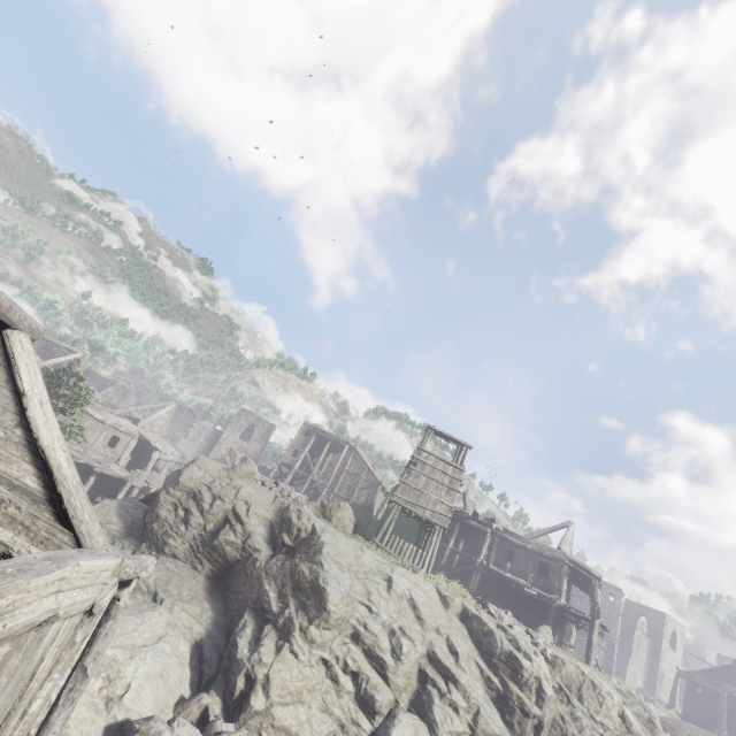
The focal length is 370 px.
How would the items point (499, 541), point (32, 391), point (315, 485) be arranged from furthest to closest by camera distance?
point (315, 485) > point (499, 541) > point (32, 391)

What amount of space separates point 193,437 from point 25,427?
52.5 m

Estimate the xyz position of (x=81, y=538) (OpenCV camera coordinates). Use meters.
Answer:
(-4.89, 2.91, 6.27)

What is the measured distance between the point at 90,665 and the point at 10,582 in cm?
558

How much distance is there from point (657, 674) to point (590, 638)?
53.5m

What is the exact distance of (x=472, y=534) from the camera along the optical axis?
29.0m

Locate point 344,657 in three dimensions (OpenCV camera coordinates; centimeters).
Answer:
(-77, 945, 1202)

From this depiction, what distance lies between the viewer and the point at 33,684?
5445mm

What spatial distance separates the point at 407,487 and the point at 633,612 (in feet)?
211

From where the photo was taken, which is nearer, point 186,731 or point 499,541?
point 186,731

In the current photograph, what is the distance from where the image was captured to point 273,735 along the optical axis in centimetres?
999

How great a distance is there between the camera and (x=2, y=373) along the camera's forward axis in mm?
7246

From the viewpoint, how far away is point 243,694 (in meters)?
10.5

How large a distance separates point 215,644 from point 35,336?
36.9 feet

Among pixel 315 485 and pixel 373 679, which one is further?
pixel 315 485

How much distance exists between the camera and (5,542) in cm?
610

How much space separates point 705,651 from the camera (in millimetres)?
76375

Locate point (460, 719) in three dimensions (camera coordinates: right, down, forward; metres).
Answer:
(3.10, 11.75, 12.30)

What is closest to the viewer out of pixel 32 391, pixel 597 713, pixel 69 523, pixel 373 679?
pixel 69 523

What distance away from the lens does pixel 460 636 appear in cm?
1459

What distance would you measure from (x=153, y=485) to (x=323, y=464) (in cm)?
2011

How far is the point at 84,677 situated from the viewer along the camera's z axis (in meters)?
7.63
